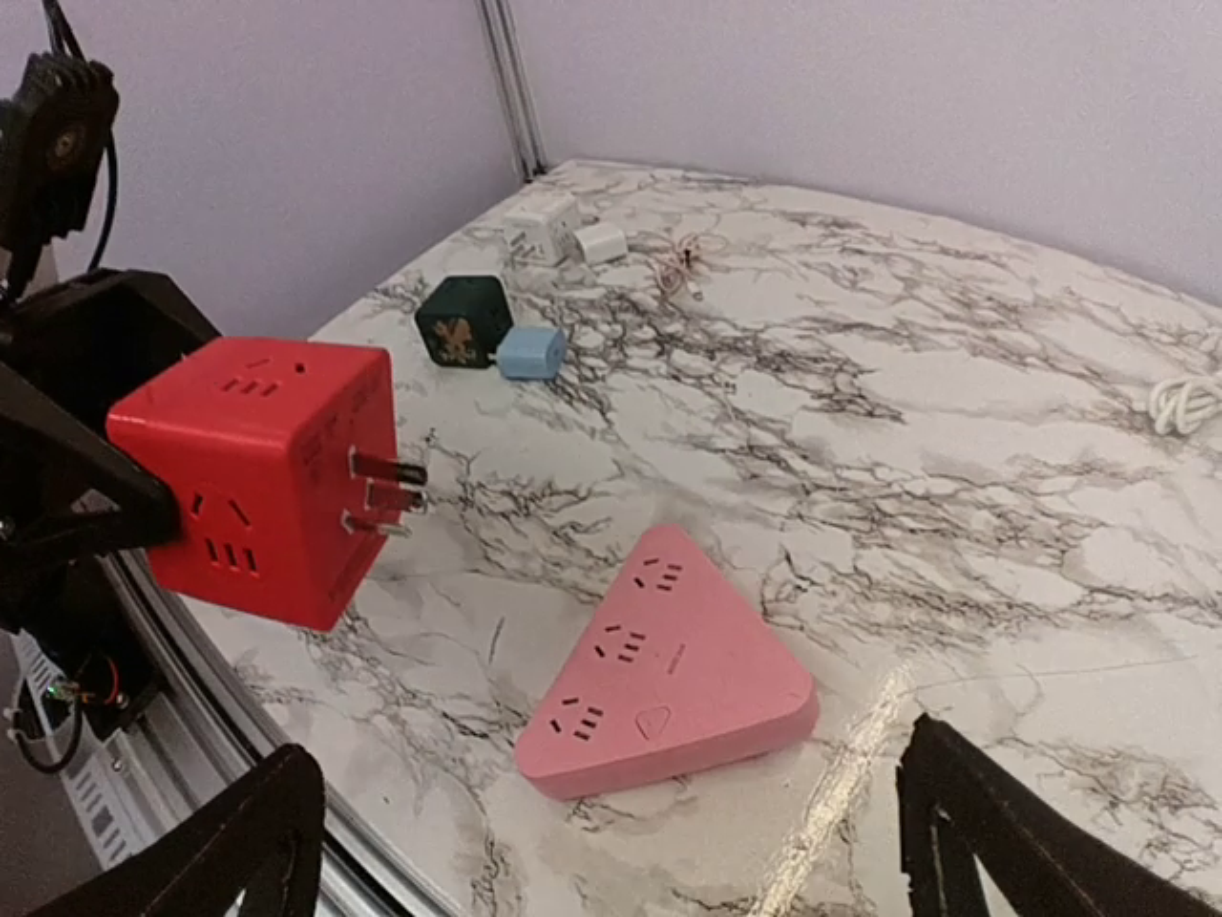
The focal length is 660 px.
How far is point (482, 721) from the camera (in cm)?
31.8
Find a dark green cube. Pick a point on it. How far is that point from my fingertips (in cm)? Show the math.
Where the fingertips would meet: at (602, 787), depth ≈ 9.4 cm
Dark green cube: at (464, 319), depth ≈ 49.4 cm
Ahead = object depth - fingertip depth = 49.4 - 9.4 = 40.0 cm
Right of the fingertips ≈ -10.1 cm
Down from the fingertips ≈ -15.4 cm
Total distance = √(ahead² + right² + down²) = √(40.0² + (-10.1)² + (-15.4)²) = 44.0 cm
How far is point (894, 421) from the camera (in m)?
0.409
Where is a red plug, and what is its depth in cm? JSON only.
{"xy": [270, 434], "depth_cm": 13.1}
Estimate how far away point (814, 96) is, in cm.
60.2
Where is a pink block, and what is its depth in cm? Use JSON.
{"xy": [676, 682], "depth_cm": 27.4}
